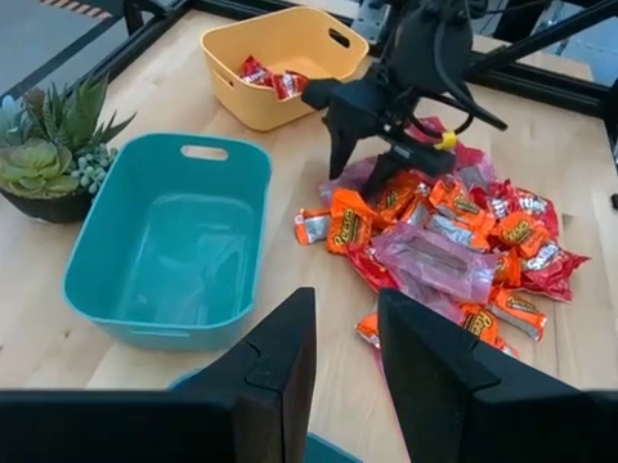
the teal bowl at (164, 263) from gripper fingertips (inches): 13.5
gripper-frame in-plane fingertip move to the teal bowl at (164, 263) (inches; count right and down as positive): [-6.3, 4.4]
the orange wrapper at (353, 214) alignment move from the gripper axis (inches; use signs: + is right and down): [1.1, 2.9]
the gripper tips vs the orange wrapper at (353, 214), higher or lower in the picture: lower
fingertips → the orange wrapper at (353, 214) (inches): 13.0
